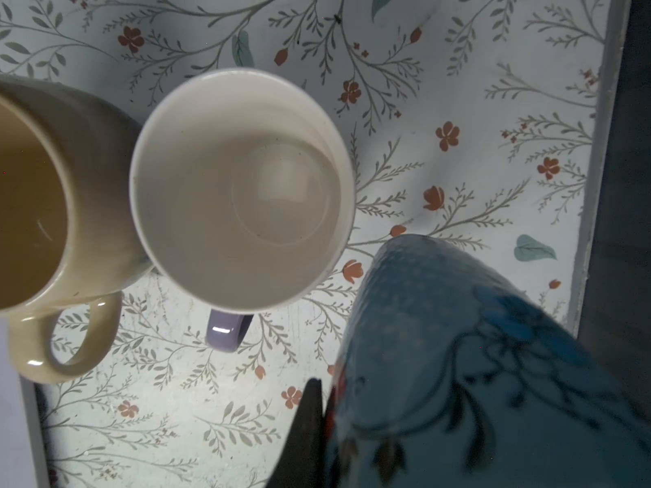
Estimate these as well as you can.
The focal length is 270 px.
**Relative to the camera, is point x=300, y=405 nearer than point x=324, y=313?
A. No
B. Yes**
B.

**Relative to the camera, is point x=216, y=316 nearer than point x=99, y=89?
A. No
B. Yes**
B.

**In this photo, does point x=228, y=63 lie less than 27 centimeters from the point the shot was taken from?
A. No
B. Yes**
B.

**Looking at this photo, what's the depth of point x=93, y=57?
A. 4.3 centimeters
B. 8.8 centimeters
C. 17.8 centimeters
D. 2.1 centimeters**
C.

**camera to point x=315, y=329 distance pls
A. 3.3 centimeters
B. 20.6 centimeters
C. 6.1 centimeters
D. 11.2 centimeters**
B.

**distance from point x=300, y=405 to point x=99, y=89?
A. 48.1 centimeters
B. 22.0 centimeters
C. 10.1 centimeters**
B.

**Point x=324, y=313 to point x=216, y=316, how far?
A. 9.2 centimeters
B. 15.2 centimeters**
A.

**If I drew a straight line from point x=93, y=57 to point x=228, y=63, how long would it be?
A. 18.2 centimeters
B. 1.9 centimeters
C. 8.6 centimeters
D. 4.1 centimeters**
C.

